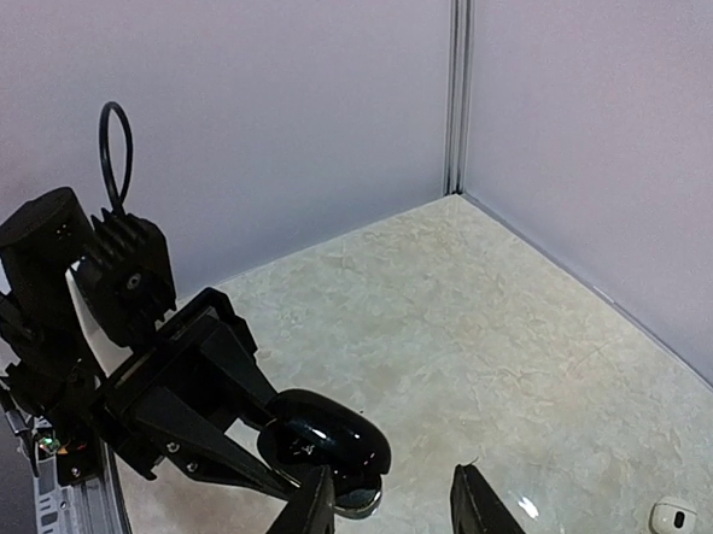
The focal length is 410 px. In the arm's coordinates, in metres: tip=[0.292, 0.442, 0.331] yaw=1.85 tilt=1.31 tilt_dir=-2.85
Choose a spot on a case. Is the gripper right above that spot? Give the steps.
Case: at (325, 441)
Going straight down, the gripper lands: below the image
Gap right in the image ≈ -0.026 m
Gap up in the image ≈ 0.030 m
Image right, in the arm's axes = (cos(yaw), sin(yaw)) = (cos(1.85), sin(1.85)) = (-0.276, 0.961)
Image up, in the arm's axes = (-sin(yaw), cos(yaw)) = (-0.961, -0.276)
Move = gap right * image right + gap up * image up = -0.026 * (-0.276, 0.961) + 0.030 * (-0.961, -0.276) = (-0.022, -0.033) m
New position = tip + move = (0.292, 0.442) + (-0.022, -0.033) = (0.270, 0.409) m
Distance to move = sqrt((-0.022)^2 + (-0.033)^2) = 0.040 m
Lined up (within 0.02 m)? 0.040 >= 0.02, so no
